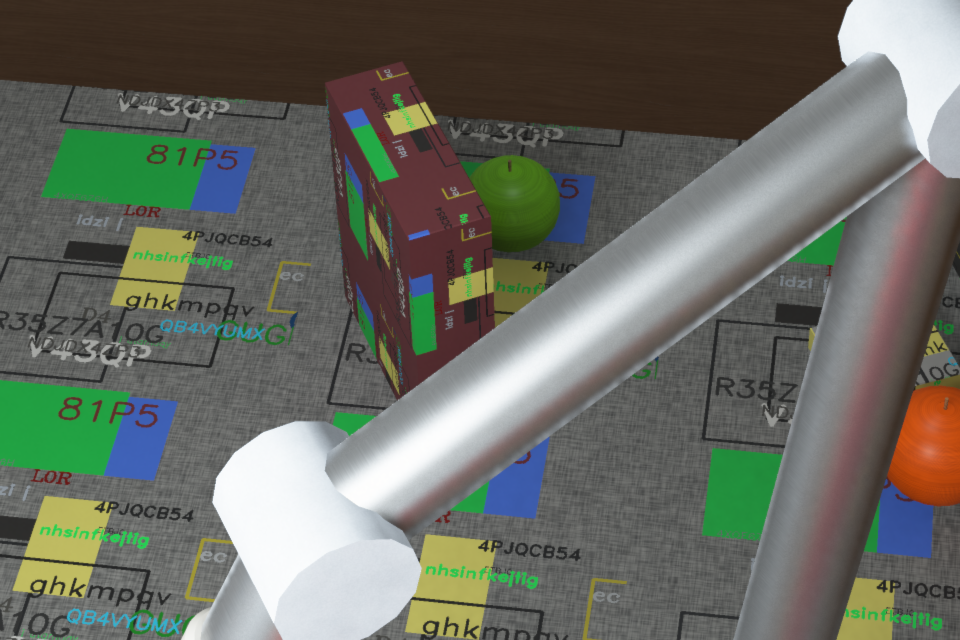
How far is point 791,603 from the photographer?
124.7 centimetres

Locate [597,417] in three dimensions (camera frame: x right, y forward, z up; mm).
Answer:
(85, 1911, -70)

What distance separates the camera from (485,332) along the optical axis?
1827 millimetres

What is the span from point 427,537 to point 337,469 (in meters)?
0.787

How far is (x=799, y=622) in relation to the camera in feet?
4.116

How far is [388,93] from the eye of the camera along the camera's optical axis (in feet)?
6.020

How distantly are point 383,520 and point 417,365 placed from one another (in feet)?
2.541

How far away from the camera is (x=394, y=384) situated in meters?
1.918

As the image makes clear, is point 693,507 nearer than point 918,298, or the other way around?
point 918,298

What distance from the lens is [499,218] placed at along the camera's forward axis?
1982mm

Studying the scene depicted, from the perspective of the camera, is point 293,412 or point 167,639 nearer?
point 167,639

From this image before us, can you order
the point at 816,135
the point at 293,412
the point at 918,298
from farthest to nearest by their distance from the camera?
the point at 293,412, the point at 918,298, the point at 816,135

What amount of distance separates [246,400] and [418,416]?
0.891 m

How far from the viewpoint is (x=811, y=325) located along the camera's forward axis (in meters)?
1.968

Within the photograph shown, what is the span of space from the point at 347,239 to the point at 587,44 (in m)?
1.482

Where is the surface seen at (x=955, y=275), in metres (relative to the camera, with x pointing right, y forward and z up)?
(0.359, 1.999, 0.034)

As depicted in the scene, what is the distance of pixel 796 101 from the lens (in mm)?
3278

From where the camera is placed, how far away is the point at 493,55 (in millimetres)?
3354

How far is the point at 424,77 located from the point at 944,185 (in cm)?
228.7

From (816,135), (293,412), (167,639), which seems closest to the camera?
(816,135)

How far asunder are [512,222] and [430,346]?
0.652ft

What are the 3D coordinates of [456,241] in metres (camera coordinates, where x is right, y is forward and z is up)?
(-0.016, 1.753, 0.052)

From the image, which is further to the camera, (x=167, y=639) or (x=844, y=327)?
(x=167, y=639)
